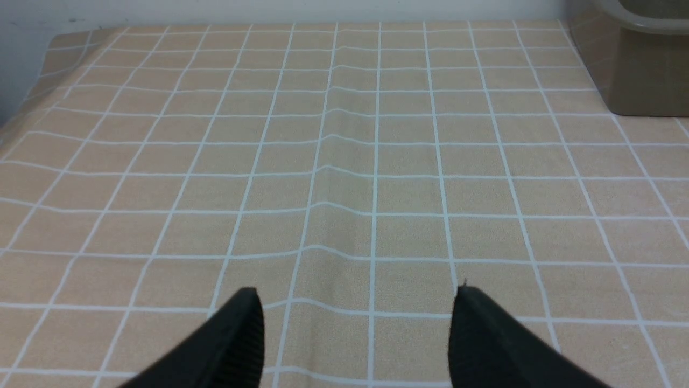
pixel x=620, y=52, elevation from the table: 2.3 inches
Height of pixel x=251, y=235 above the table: 0.0 inches
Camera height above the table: 9.3 inches
